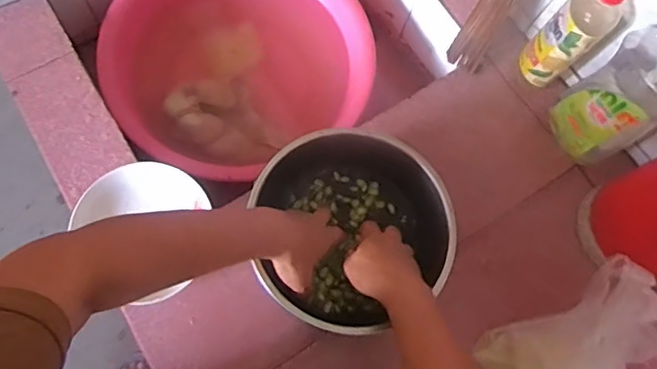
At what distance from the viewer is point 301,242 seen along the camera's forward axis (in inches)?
22.20

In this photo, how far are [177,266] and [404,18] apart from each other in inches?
25.59

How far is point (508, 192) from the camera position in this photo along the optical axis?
774 mm

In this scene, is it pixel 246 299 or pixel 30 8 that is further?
pixel 30 8

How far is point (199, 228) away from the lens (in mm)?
472

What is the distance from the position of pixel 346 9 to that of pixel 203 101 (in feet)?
0.880

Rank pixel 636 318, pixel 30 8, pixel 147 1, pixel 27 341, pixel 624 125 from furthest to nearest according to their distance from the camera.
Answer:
pixel 147 1
pixel 30 8
pixel 624 125
pixel 636 318
pixel 27 341

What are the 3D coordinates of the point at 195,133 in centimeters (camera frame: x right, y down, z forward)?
(-21.0, -8.0, 83.5)

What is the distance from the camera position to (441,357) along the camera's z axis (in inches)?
19.32

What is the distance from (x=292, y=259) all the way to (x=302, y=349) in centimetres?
16.3

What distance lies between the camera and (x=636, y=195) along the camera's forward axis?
627 mm

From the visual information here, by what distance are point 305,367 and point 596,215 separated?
0.400 m

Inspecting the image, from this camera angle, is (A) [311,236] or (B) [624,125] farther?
(B) [624,125]

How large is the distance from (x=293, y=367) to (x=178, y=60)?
20.73 inches

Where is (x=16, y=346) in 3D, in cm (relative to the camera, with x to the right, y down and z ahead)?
(-19.1, 9.9, 32.3)

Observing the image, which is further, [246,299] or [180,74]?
[180,74]

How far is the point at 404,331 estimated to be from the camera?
0.517 metres

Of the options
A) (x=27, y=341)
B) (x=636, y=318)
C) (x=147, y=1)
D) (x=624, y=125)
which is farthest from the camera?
(x=147, y=1)

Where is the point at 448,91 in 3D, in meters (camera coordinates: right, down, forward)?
(0.168, -0.133, 0.776)

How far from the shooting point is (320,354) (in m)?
0.666

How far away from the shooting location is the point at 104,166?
690mm

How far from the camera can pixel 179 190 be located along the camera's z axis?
67.1 cm

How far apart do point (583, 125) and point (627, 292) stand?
25.7 centimetres
